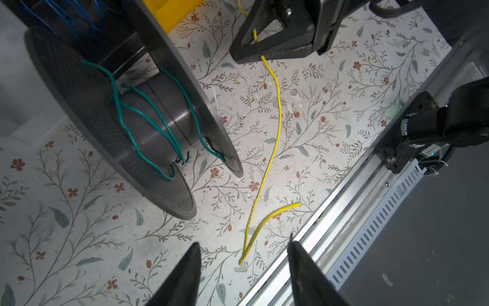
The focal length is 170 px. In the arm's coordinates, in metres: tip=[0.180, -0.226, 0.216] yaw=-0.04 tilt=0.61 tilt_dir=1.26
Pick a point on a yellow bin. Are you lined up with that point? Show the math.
Yellow bin: pixel (168, 11)
Going straight down, the gripper lands at: (221, 200)
Offset right in the image ~ -0.086 m
Offset up in the image ~ 0.274 m
Image right, in the arm's axes = (cos(yaw), sin(yaw)) = (cos(-0.04), sin(-0.04)) = (0.999, -0.040)
Image up, in the arm's axes = (-sin(yaw), cos(yaw)) = (0.040, 0.999)
Move = offset right * image right + offset up * image up = -0.086 * (0.999, -0.040) + 0.274 * (0.040, 0.999) = (-0.075, 0.277) m
New position = tip + move = (0.180, -0.226) + (-0.075, 0.277) = (0.105, 0.051) m
Distance to move = sqrt((-0.075)**2 + 0.277**2) = 0.287 m
Lined up (within 0.02 m)? 0.287 >= 0.02, so no
